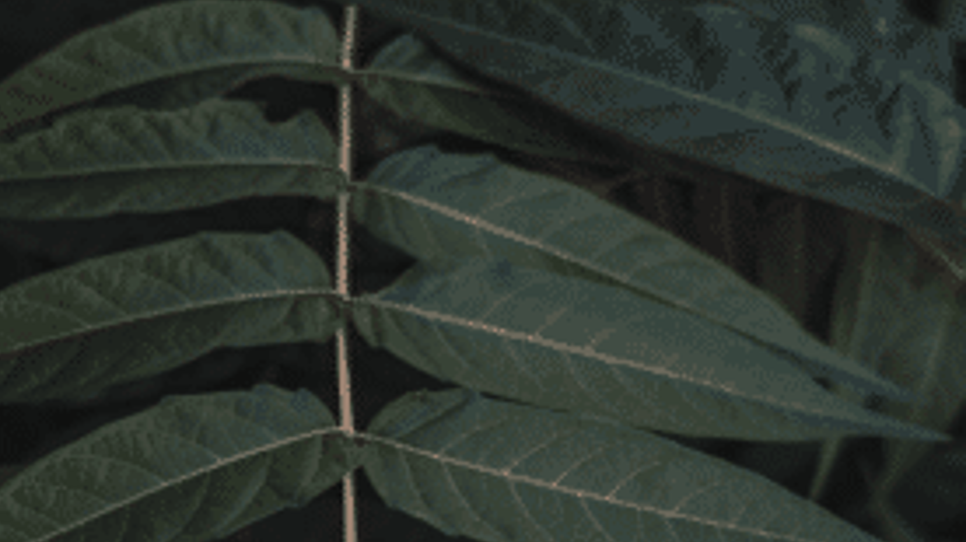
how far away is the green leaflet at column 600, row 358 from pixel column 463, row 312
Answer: 3.2 centimeters
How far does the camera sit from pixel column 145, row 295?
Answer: 30.6 centimeters
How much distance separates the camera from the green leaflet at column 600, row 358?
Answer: 29.6 centimeters
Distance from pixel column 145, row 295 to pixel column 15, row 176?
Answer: 3.5 centimeters
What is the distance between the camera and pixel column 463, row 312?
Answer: 31.3 centimeters
